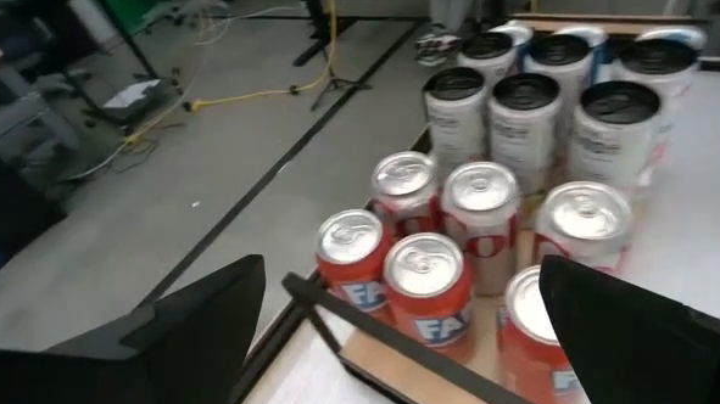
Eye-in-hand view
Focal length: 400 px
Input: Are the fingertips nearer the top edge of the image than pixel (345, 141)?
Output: No
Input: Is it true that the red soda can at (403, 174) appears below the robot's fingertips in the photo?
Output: No
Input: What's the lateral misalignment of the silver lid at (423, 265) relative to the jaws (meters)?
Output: right: 0.03
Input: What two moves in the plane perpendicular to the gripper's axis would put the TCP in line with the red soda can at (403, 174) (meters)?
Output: right: 0.02 and down: 0.04
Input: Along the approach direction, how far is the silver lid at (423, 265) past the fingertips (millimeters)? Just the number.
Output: 151
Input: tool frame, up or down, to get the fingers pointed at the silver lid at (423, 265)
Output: down
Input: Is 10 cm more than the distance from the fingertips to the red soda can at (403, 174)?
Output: No
